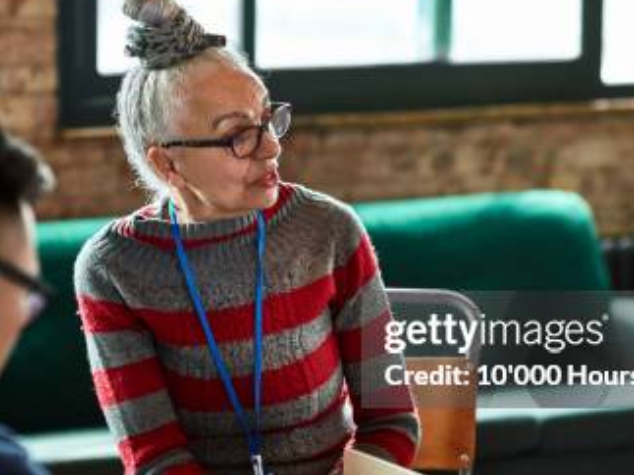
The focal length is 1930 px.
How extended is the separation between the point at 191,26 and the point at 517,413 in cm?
212

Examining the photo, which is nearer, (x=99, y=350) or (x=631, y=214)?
(x=99, y=350)

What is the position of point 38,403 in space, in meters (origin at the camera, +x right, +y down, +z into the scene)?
(-0.69, 0.41, 4.79)

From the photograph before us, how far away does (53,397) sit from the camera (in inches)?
189

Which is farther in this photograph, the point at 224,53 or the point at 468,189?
the point at 468,189

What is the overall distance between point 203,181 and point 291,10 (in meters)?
2.73

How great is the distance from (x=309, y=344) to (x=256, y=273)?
0.46ft

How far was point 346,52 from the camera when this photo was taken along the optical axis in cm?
574

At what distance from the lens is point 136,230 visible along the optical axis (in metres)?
2.99

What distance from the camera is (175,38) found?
3.01 metres

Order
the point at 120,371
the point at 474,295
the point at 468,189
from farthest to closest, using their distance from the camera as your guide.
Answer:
the point at 468,189
the point at 474,295
the point at 120,371

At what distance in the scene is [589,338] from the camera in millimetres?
4691

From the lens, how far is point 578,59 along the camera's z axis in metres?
6.02

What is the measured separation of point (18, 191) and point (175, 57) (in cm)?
122

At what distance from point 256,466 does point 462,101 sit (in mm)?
3092

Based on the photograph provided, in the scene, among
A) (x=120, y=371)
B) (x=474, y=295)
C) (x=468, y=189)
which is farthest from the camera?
(x=468, y=189)

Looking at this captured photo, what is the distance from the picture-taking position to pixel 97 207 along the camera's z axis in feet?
17.6

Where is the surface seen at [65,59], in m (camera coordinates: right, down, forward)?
(-0.69, -0.49, 5.30)

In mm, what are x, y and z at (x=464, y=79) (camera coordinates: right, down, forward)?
(447, -480, 5868)

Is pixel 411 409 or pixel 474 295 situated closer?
pixel 411 409

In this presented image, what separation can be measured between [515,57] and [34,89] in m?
1.56

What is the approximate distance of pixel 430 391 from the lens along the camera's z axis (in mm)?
3316

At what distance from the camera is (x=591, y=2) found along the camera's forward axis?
19.7 ft
